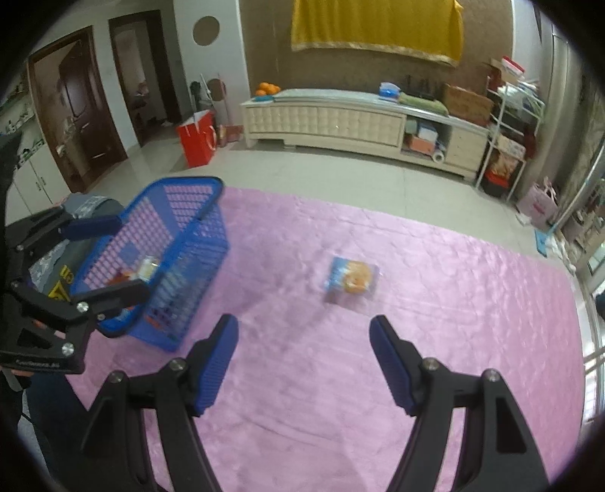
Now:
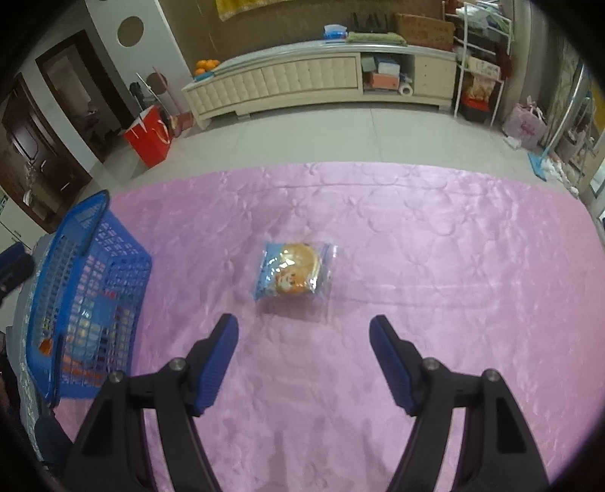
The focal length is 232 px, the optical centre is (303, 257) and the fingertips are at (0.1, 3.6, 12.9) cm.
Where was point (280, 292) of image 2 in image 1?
[346, 288]
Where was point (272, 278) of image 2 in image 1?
[342, 278]
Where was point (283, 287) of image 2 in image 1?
[349, 285]
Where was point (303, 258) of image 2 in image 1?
[362, 270]
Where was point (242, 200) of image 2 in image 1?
[314, 223]
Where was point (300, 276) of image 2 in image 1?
[360, 281]
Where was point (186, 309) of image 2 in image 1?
[262, 289]
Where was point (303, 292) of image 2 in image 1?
[362, 291]
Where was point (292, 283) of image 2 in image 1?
[355, 284]
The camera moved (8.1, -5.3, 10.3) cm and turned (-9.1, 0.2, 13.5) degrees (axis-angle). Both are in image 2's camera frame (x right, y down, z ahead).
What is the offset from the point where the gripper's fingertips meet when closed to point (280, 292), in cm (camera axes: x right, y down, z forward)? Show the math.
Same point in image 1: (346, 288)
Lens distortion: small
Corrected for the turn = (346, 288) rotated by (9.1, -0.2, -13.5) degrees = (347, 241)
Parallax in x = 347 − 280 = 67 px
Pixels from centre = 347 − 303 = 44 px
Depth = (focal length × move right − pixels from centre × move ahead) ÷ parallax = (232 × 8.1 − 44 × 10.3) ÷ 67 = (1879.2 − 453.2) ÷ 67 = 1426 ÷ 67 = 21.3 cm
Right of the camera = (x − centre x) × depth ÷ focal length = (280 − 303) × 21.3 ÷ 232 = -2.1 cm
Down from the camera = (y − centre y) × depth ÷ focal length = (292 − 257) × 21.3 ÷ 232 = 3.2 cm
From the fingertips = (right, down, depth) − fingertips = (-2.1, 3.2, 21.3) − (0.1, 3.6, 12.9) = (-2.2, -0.4, 8.4) cm
Between the fingers? no
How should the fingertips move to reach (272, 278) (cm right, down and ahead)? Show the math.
Same point in image 1: (342, 278)
Lens distortion: small
Corrected for the turn = (342, 278) rotated by (9.1, -0.2, -13.5) degrees = (341, 232)
Parallax in x = 341 − 272 = 69 px
Pixels from centre = 341 − 303 = 38 px
Depth = (focal length × move right − pixels from centre × move ahead) ÷ parallax = (232 × 8.1 − 38 × 10.3) ÷ 69 = (1879.2 − 391.4) ÷ 69 = 1487.8 ÷ 69 = 21.6 cm
Right of the camera = (x − centre x) × depth ÷ focal length = (272 − 303) × 21.6 ÷ 232 = -2.9 cm
Down from the camera = (y − centre y) × depth ÷ focal length = (278 − 257) × 21.6 ÷ 232 = 2.0 cm
From the fingertips = (right, down, depth) − fingertips = (-2.9, 2.0, 21.6) − (0.1, 3.6, 12.9) = (-3.0, -1.6, 8.7) cm
Between the fingers? no
